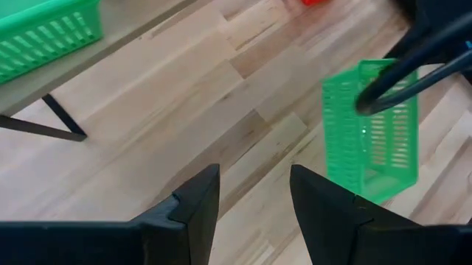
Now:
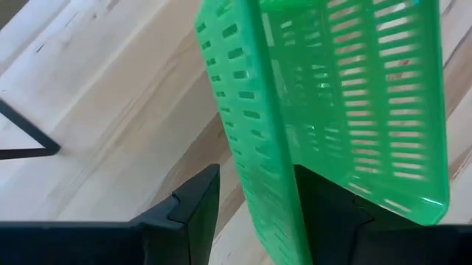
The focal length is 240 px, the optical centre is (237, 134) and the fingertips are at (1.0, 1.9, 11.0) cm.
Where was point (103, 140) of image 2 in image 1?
[128, 136]
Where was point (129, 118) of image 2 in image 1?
[153, 123]
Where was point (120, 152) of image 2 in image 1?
[139, 149]
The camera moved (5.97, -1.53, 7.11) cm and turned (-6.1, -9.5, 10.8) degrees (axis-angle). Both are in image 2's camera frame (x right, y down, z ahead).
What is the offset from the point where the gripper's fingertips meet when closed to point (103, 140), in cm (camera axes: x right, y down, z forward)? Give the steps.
Same point in image 1: (128, 136)
Lens distortion: small
Without the rotation = (128, 136) rotated by (6.1, 9.5, -10.8) degrees = (173, 127)
Disparity in x = 173 - 103 = 70 px
Pixels from centre = 173 - 237 = -64 px
Depth = (focal length * move right - pixels from centre * move ahead) / disparity = (240 * 5.97 - (-64) * 7.11) / 70 = (1432.8 - (-455.04)) / 70 = 1887.84 / 70 = 27.0 cm
Right of the camera ≈ -15.3 cm
Down from the camera ≈ 0.6 cm
Offset = (right, down, depth) - fingertips = (-15.3, 0.6, 27.0) - (1.0, 1.9, 11.0) = (-16.3, -1.3, 16.0) cm
Would closing now pinch that exact spot? no
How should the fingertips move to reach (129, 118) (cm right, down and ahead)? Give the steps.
Same point in image 1: (153, 123)
Lens distortion: small
Without the rotation = (153, 123) rotated by (6.1, 9.5, -10.8) degrees = (192, 110)
Disparity in x = 192 - 129 = 63 px
Pixels from centre = 192 - 237 = -45 px
Depth = (focal length * move right - pixels from centre * move ahead) / disparity = (240 * 5.97 - (-45) * 7.11) / 63 = (1432.8 - (-319.95)) / 63 = 1752.75 / 63 = 27.8 cm
Right of the camera = (x - centre x) * depth / focal length = (129 - 237) * 27.8 / 240 = -12.5 cm
Down from the camera = (y - centre y) * depth / focal length = (118 - 134) * 27.8 / 240 = -1.9 cm
Offset = (right, down, depth) - fingertips = (-12.5, -1.9, 27.8) - (1.0, 1.9, 11.0) = (-13.5, -3.8, 16.8) cm
Would closing now pinch that exact spot? no
